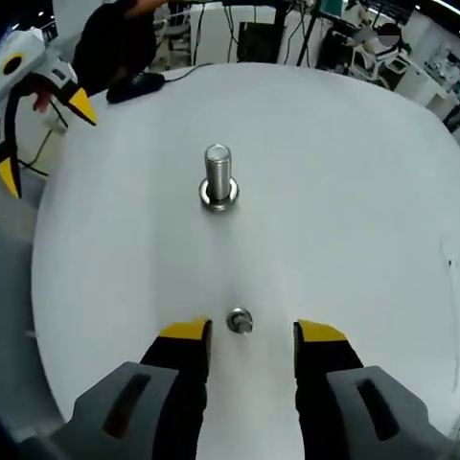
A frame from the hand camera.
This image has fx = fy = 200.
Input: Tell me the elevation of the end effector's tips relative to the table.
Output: 1.4 inches
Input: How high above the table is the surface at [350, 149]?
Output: 0.0 inches
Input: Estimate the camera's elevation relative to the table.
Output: 6.8 inches
